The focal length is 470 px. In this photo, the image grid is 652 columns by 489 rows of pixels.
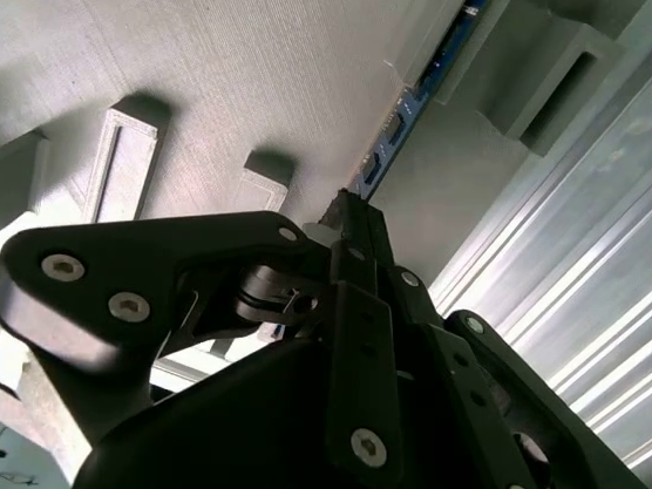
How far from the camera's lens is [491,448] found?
7.5 cm

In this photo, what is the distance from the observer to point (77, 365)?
0.07 m

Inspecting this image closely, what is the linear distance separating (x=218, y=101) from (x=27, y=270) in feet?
0.33

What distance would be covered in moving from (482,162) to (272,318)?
10.1 centimetres

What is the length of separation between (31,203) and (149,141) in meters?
0.07

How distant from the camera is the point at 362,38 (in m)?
0.15

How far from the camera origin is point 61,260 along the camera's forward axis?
2.98 inches

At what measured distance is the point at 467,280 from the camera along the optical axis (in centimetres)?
20.0

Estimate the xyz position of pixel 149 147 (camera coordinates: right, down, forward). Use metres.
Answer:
(-0.059, -0.033, 0.156)

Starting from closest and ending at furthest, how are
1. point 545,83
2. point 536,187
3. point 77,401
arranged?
point 77,401
point 545,83
point 536,187

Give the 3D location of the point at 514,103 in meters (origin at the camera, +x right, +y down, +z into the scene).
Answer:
(0.059, -0.044, 0.146)

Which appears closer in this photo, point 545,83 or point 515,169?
point 545,83

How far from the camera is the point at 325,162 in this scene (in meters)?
0.17

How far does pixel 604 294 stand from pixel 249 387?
186 mm

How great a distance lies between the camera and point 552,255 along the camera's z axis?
0.19 meters

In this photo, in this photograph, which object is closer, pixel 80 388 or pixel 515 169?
pixel 80 388

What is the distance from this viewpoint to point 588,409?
24.2 centimetres

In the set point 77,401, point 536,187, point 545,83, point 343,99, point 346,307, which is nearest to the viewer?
point 77,401

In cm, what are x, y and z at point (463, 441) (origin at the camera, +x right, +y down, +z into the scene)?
(2.3, 3.2, 7.6)

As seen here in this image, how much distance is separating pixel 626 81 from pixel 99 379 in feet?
0.58

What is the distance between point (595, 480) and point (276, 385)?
63 millimetres

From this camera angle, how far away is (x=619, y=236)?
0.616 ft

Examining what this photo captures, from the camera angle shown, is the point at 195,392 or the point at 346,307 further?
the point at 346,307
